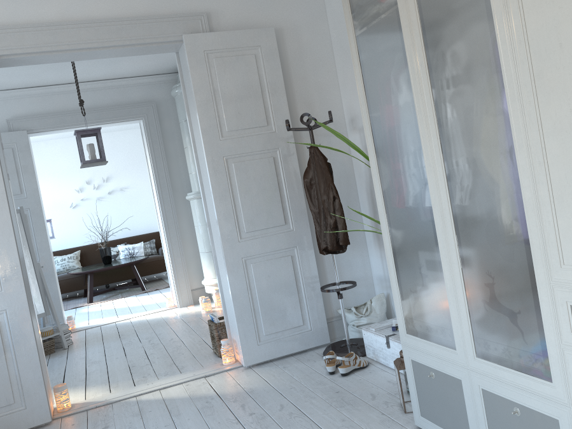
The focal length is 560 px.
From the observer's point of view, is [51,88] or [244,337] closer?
[244,337]

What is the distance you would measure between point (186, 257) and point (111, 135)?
4.54 metres

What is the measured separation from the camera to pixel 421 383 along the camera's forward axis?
2.50 meters

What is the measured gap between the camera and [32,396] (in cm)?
347

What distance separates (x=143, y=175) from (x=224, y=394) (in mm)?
7728

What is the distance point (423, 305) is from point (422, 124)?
9.34 ft

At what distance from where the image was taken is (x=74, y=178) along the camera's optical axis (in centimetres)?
1022

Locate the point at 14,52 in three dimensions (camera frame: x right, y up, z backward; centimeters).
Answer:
(-170, 102, -352)

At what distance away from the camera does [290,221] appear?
13.4ft

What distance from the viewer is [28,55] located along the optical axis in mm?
3581

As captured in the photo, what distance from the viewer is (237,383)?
368cm

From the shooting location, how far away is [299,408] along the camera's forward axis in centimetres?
308

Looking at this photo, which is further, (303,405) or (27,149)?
(27,149)

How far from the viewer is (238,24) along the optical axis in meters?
4.05

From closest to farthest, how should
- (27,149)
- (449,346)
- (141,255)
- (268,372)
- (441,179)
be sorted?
(441,179) < (268,372) < (449,346) < (27,149) < (141,255)

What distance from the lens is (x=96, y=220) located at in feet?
33.9

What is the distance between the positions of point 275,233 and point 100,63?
309 centimetres

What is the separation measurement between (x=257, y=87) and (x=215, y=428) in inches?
89.5

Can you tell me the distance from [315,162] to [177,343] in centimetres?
230

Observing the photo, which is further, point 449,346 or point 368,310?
point 449,346

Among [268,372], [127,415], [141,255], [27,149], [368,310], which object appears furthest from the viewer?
[141,255]

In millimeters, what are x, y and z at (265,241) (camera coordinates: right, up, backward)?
(-145, -192, -3997)

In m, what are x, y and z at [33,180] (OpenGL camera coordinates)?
(-2.82, 0.38, -6.26)
